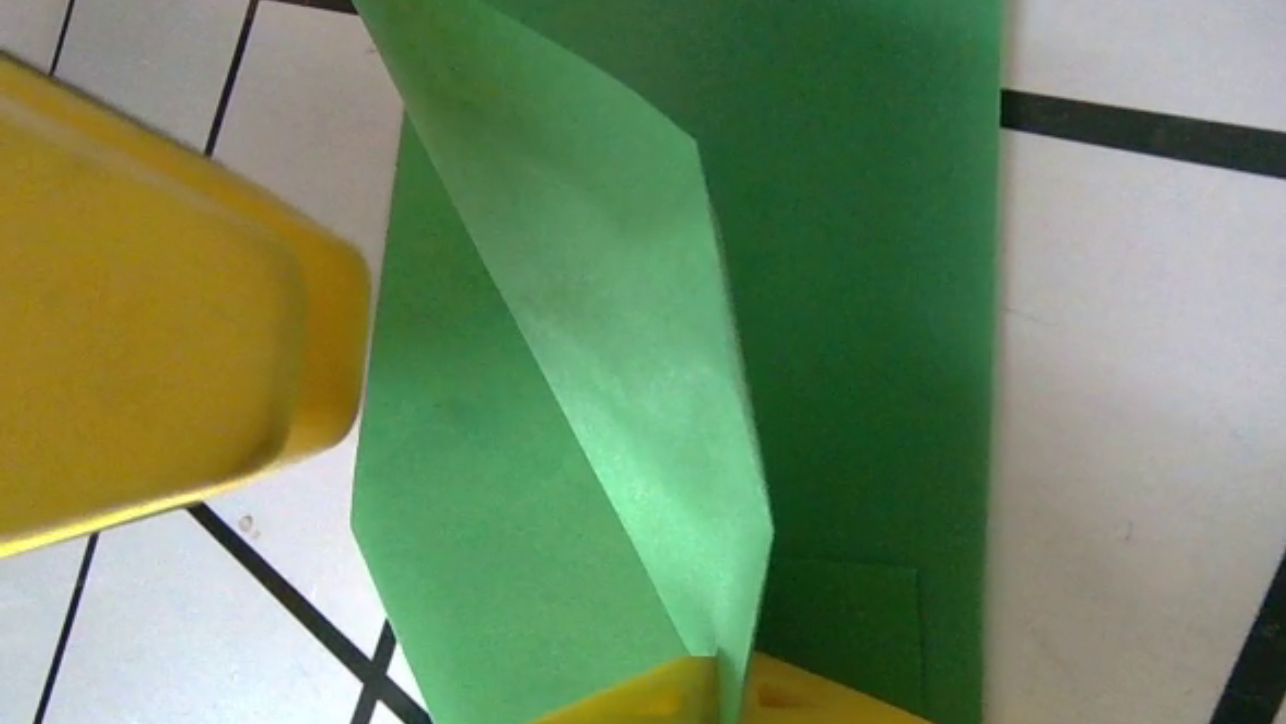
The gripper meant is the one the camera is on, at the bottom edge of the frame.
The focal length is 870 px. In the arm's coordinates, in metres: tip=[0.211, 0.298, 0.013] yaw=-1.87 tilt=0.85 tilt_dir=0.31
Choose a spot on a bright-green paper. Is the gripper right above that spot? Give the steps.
Bright-green paper: pixel (648, 53)
Spot straight below the gripper: (739, 698)
Gap right in the image ≈ -0.009 m
Gap up in the image ≈ 0.080 m
Image right, in the arm's axes = (cos(yaw), sin(yaw)) = (cos(-1.87), sin(-1.87)) = (-0.295, -0.956)
Image up, in the arm's axes = (-sin(yaw), cos(yaw)) = (0.956, -0.295)
Move = gap right × image right + gap up × image up = -0.009 × (-0.295, -0.956) + 0.080 × (0.956, -0.295) = (0.079, -0.015) m
Target = tip + move = (0.211, 0.298) + (0.079, -0.015) = (0.290, 0.283) m
Length of the move = √(0.079² + (-0.015)²) = 0.080 m
Lined up (within 0.02 m)? 0.080 ≥ 0.02, so no
